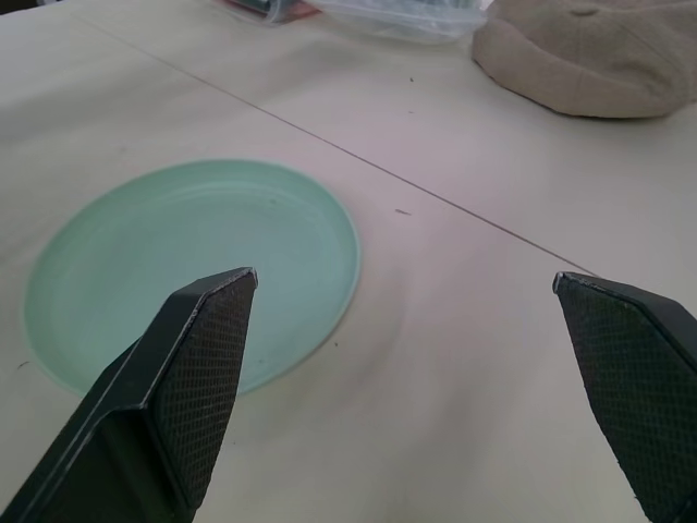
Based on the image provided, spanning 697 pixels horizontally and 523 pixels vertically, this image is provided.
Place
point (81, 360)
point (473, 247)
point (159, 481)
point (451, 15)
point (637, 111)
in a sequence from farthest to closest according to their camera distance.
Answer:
point (451, 15), point (637, 111), point (473, 247), point (81, 360), point (159, 481)

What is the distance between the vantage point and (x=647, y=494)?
0.071 m

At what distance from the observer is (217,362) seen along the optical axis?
0.077m

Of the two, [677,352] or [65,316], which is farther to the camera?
[65,316]

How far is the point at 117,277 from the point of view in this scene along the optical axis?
26.5cm

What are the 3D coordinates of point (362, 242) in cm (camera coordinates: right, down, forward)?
(1.4, -1.2, 28.8)

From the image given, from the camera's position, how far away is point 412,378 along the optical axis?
22.0cm

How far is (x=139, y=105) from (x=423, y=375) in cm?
37.1

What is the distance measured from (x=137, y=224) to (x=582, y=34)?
0.437m

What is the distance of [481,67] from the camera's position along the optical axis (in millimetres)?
472

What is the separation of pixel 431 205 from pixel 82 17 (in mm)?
553

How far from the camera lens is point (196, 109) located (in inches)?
16.17

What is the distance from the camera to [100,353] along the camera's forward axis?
8.97 inches

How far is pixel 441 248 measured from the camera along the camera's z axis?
29.0 cm

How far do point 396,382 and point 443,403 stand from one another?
0.97 inches

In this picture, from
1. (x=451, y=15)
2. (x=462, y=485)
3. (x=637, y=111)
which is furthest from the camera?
(x=451, y=15)

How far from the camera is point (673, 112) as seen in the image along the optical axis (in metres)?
0.411

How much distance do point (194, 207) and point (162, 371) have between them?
265 mm

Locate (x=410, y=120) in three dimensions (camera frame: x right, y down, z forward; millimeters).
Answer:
(65, -134, 410)

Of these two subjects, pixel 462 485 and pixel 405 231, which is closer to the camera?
pixel 462 485

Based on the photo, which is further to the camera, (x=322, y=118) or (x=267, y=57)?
(x=267, y=57)

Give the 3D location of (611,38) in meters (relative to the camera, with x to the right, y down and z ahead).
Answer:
(0.255, -0.209, 0.401)

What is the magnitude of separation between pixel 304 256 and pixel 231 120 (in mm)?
195
